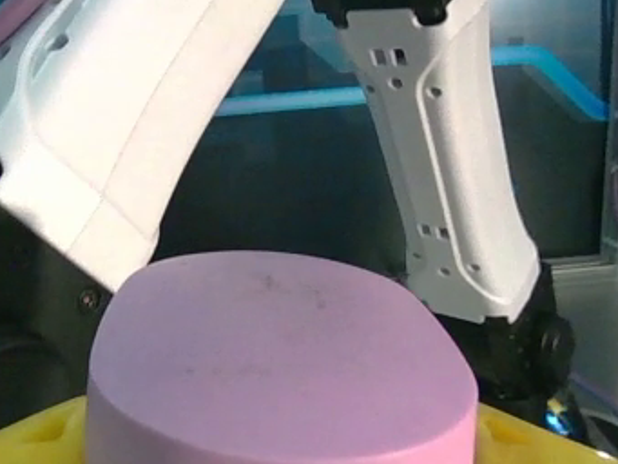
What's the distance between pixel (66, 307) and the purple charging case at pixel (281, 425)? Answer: It comes to 110 mm.
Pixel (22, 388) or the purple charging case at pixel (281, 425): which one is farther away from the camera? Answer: pixel (22, 388)
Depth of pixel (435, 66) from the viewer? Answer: Around 311 mm.
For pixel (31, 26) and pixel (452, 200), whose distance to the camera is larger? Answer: The farther one is pixel (452, 200).
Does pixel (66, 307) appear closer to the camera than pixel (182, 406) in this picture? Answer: No.
